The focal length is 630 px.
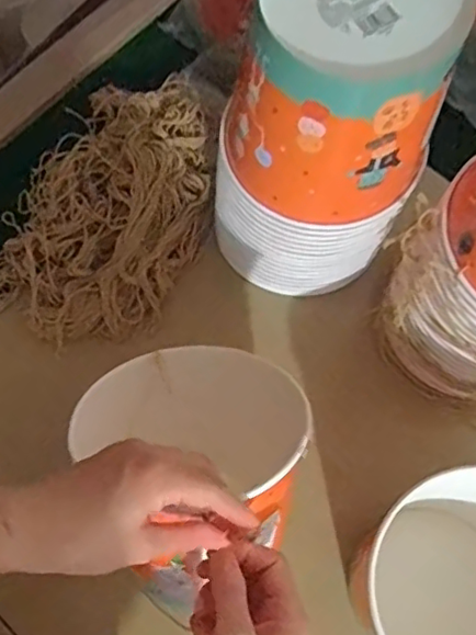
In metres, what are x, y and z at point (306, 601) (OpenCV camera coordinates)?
(0.059, 0.243, 0.520)

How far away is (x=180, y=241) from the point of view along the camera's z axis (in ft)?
2.01

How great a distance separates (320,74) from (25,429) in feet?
1.28

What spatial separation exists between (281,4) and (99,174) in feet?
0.88

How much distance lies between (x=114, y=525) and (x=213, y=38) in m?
0.53

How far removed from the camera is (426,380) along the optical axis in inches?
23.84

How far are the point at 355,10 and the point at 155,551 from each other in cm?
34.8

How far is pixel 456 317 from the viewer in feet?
1.64

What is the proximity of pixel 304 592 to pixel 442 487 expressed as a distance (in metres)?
0.17

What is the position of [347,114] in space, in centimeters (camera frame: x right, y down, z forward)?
(6.5, -12.2, 41.5)

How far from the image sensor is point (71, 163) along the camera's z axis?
2.045ft

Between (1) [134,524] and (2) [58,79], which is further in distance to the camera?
(2) [58,79]

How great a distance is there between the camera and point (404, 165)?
0.48 m

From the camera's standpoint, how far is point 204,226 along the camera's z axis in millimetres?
625

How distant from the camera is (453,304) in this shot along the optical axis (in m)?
0.50

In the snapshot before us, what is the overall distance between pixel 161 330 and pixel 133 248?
0.08 meters

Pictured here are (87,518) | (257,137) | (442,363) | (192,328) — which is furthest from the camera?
(192,328)

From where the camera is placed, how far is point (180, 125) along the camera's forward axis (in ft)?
2.13

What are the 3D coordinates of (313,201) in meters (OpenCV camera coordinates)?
(0.054, -0.084, 0.492)

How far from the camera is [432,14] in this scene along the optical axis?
1.408 feet

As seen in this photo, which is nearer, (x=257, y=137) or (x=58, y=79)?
(x=257, y=137)

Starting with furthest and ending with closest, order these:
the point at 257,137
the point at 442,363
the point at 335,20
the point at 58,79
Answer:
the point at 58,79, the point at 442,363, the point at 257,137, the point at 335,20

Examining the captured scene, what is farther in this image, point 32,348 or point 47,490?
point 32,348
